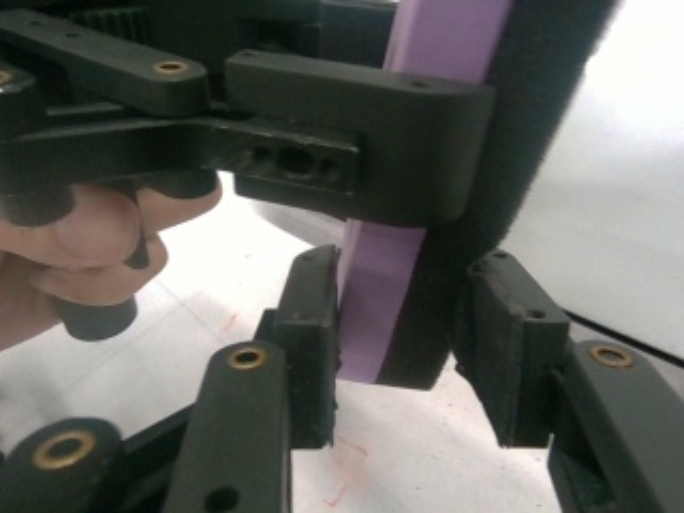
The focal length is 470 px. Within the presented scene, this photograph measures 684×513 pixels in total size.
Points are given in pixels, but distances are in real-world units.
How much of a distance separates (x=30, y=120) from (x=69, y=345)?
254 millimetres

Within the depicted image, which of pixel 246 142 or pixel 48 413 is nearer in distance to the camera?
pixel 246 142

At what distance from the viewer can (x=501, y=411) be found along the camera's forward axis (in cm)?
7.9

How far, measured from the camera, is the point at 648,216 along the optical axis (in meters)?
0.169

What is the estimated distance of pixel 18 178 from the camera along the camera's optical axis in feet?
0.222

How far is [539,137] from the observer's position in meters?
0.075

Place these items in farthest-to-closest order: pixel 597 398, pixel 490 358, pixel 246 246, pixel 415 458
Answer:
pixel 246 246, pixel 415 458, pixel 490 358, pixel 597 398

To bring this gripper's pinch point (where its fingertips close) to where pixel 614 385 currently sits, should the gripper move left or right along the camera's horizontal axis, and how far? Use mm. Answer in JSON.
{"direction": "right", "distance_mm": 24}

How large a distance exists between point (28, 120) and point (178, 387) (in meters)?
0.191

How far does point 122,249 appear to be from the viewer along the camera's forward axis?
9.2 centimetres

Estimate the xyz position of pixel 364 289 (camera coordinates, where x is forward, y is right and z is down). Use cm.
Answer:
(8.9, 0.4, 0.6)

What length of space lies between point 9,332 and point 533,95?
16.8 centimetres

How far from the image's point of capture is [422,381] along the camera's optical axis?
103 mm

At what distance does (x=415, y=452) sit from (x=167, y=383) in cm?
13.2

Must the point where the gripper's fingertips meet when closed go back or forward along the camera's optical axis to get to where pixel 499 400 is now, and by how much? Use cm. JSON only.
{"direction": "back", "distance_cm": 3.3}

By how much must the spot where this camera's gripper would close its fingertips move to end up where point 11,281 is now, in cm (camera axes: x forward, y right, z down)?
(3.2, -11.3, -0.1)

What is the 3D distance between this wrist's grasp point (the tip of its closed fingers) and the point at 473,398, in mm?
99

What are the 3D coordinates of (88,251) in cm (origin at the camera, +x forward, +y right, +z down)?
(9.0, -4.8, -0.1)

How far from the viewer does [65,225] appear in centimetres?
8.7

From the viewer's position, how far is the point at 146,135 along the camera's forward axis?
0.069 metres

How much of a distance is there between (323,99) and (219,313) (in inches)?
8.75

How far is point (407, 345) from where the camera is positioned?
9.5 centimetres

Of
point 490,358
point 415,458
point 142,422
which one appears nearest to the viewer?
point 490,358

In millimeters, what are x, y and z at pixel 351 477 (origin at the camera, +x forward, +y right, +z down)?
(177, 4, 85)

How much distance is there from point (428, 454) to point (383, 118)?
0.148m

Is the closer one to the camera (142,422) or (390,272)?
(390,272)

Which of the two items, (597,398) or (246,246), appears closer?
(597,398)
